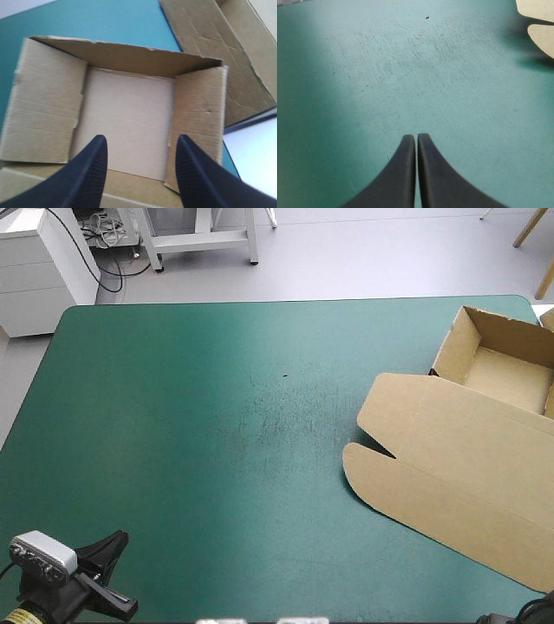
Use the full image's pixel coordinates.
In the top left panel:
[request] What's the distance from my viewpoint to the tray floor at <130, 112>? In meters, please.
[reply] The tray floor at <130, 112> has a depth from the camera of 0.365 meters.
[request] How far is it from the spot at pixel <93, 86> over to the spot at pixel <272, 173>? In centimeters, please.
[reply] A straight line from the spot at pixel <93, 86> to the spot at pixel <272, 173> would be 33.1 centimeters long.
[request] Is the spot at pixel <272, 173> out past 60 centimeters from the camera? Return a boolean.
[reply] False
